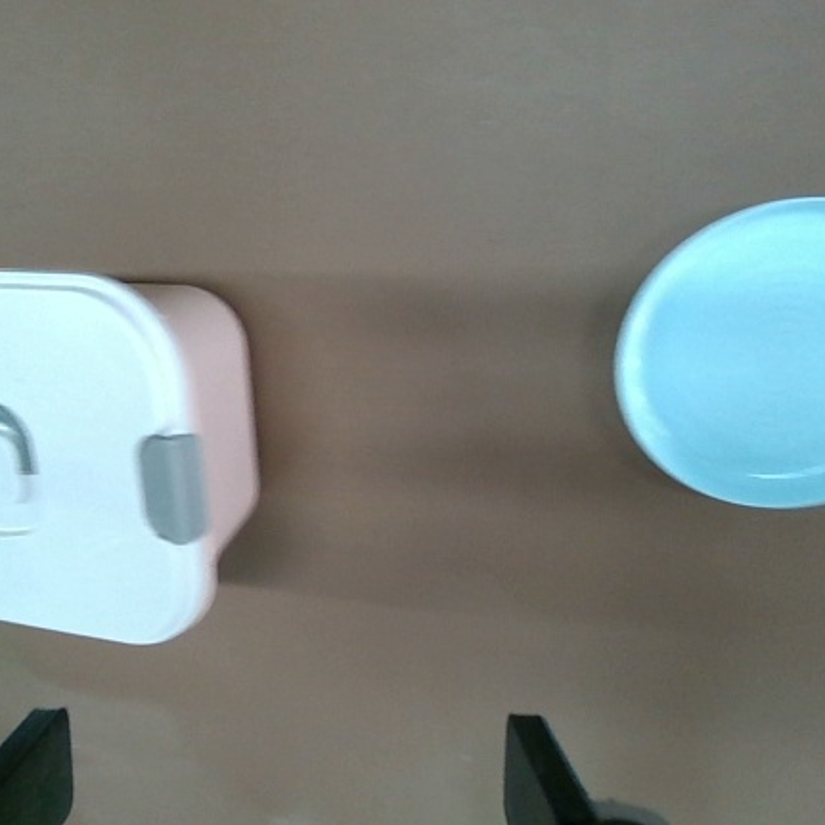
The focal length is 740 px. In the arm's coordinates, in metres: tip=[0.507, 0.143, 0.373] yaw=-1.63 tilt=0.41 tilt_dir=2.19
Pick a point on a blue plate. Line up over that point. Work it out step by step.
Blue plate: at (785, 345)
Where the gripper would land: (500, 358)
Gap right in the image ≈ 0.168 m
Gap up in the image ≈ 0.019 m
Image right, in the arm's axes = (cos(yaw), sin(yaw)) = (cos(-1.63), sin(-1.63)) = (-0.059, -0.998)
Image up, in the arm's axes = (-sin(yaw), cos(yaw)) = (0.998, -0.059)
Move = gap right × image right + gap up × image up = 0.168 × (-0.059, -0.998) + 0.019 × (0.998, -0.059) = (0.009, -0.169) m
Goal = tip + move = (0.507, 0.143) + (0.009, -0.169) = (0.516, -0.026) m
Distance to move = √(0.009² + (-0.169)²) = 0.169 m
Lined up already (within 0.02 m)? 0.169 ≥ 0.02, so no
